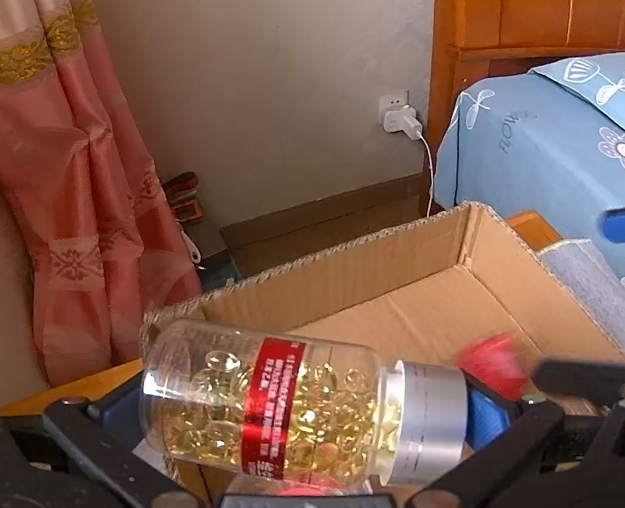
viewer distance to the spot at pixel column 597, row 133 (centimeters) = 74
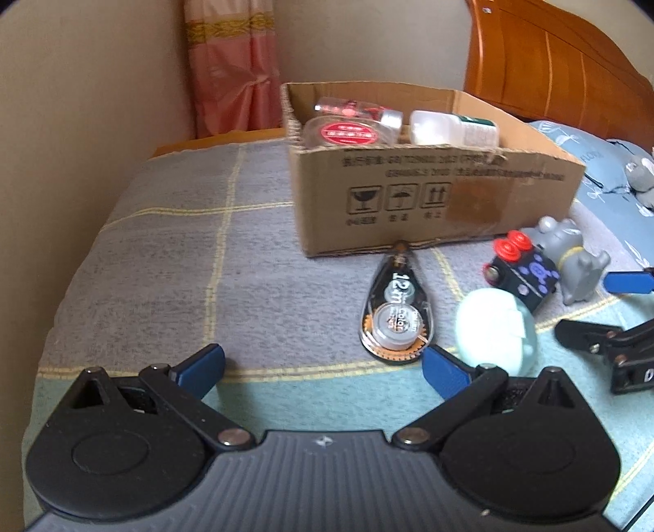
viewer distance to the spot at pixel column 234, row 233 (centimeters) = 23
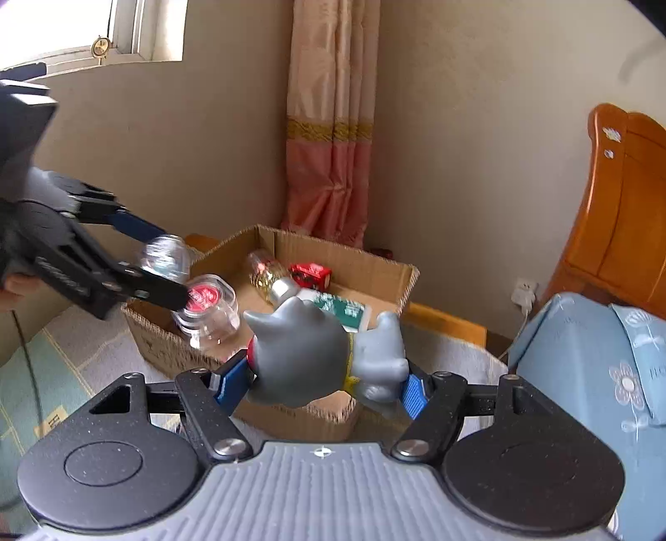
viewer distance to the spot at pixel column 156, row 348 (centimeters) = 28
